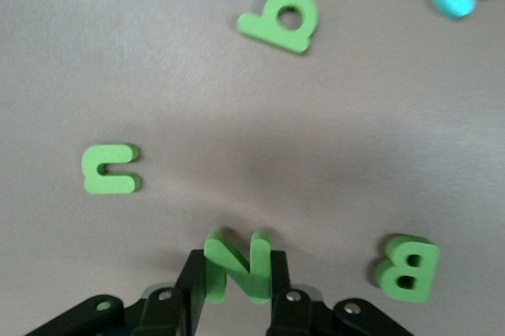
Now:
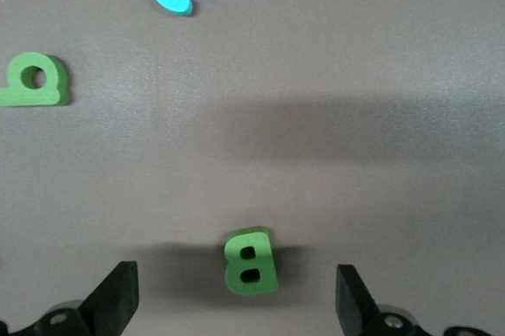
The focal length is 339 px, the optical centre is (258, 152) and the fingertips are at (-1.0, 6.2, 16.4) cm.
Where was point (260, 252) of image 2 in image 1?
[426, 263]
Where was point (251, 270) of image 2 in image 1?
[408, 277]
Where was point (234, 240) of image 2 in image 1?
[407, 245]
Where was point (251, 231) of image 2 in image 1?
[422, 241]
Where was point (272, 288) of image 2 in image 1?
[420, 300]
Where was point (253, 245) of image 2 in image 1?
[422, 255]
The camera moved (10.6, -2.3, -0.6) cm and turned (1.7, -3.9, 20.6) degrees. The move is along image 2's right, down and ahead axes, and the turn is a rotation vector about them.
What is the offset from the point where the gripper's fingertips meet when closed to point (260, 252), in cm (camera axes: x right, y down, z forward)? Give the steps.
In image 1: (426, 263)
Lens distortion: small
Without the rotation = (426, 263) rotated by (-1.7, 3.9, -20.6) degrees = (489, 205)
Shift in x = 489 - 260 = 229 px
Pixels from centre = 489 - 258 = 231 px
Depth = (focal length · move right - pixels from centre · move ahead) / shift = (339 · 10.6 - 231 · (-0.6)) / 229 = (3593.4 - (-138.6)) / 229 = 3732 / 229 = 16.3 cm
Right of the camera = (x - centre x) · depth / focal length = (260 - 258) · 16.3 / 339 = 0.1 cm
Down from the camera = (y - centre y) · depth / focal length = (252 - 152) · 16.3 / 339 = 4.8 cm
Offset = (right, down, depth) - fingertips = (0.1, 4.8, 16.3) - (-1.0, 6.2, 16.4) = (1.1, -1.4, -0.1) cm
Between the fingers? maybe
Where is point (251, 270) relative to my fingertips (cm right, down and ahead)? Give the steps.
In image 1: (408, 277)
Lens distortion: small
Without the rotation = (408, 277) rotated by (-1.7, 3.9, -20.6) degrees = (476, 225)
Shift in x = 476 - 251 = 225 px
Pixels from centre = 476 - 258 = 218 px
Depth = (focal length · move right - pixels from centre · move ahead) / shift = (339 · 10.6 - 218 · (-0.6)) / 225 = (3593.4 - (-130.8)) / 225 = 3724.2 / 225 = 16.6 cm
Right of the camera = (x - centre x) · depth / focal length = (251 - 258) · 16.6 / 339 = -0.3 cm
Down from the camera = (y - centre y) · depth / focal length = (270 - 152) · 16.6 / 339 = 5.8 cm
Offset = (right, down, depth) - fingertips = (-0.3, 5.8, 16.6) - (-1.0, 6.2, 16.4) = (0.7, -0.4, 0.2) cm
Between the fingers? yes
